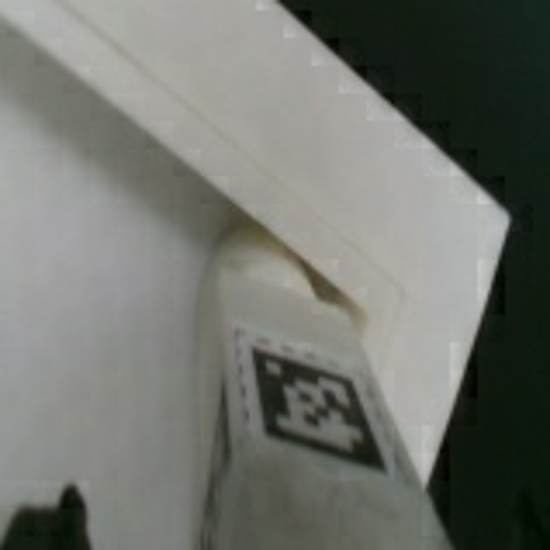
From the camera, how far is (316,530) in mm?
71

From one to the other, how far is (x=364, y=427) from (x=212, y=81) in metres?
0.055

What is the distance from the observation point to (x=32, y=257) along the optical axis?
0.479 feet

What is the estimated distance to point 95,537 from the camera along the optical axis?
16.0cm

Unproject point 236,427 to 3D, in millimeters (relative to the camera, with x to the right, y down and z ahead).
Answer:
(-6, 13, 83)

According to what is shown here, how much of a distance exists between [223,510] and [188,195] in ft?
0.254

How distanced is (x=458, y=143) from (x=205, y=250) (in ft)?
0.249

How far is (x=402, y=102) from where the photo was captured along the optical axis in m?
0.157

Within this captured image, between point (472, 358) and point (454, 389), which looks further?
point (472, 358)

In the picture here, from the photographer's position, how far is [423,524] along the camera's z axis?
8.0 centimetres

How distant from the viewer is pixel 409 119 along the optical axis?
15.8cm

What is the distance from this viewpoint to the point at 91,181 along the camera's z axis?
14.5cm

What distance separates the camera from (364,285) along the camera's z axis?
133 mm

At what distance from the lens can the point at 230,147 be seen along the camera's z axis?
123mm

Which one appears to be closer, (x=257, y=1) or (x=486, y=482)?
(x=257, y=1)

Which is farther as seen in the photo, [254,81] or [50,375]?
[50,375]

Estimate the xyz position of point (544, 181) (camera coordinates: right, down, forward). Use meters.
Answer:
(0.081, -0.016, 0.167)

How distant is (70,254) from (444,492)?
0.122 m

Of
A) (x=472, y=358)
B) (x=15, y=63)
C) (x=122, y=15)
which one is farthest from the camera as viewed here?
(x=472, y=358)

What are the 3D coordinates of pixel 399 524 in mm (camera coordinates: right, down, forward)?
(18, 20, 78)

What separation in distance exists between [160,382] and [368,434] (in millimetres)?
79

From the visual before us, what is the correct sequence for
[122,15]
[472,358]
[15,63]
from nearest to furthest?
1. [122,15]
2. [15,63]
3. [472,358]

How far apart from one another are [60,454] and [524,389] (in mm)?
142
